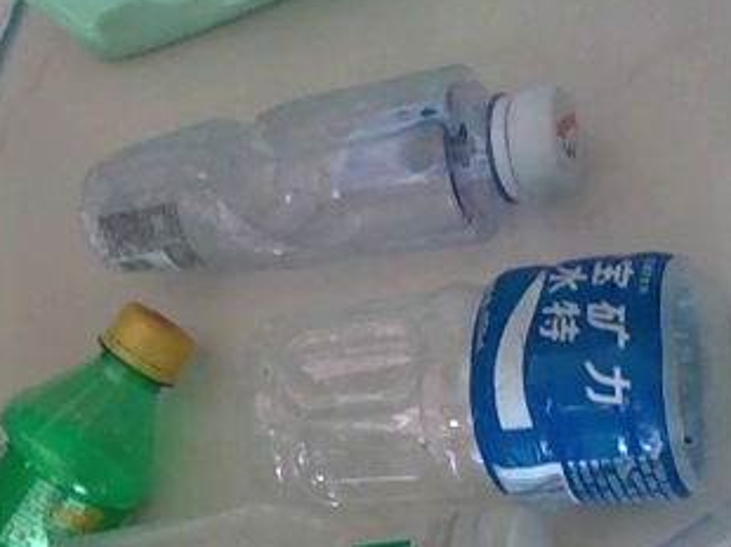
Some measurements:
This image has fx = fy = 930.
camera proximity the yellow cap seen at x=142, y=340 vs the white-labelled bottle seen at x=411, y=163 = The white-labelled bottle.
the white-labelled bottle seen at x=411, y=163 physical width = 5.2 cm.
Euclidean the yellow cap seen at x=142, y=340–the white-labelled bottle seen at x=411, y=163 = 11.3 cm.
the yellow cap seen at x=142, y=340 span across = 2.8 cm.
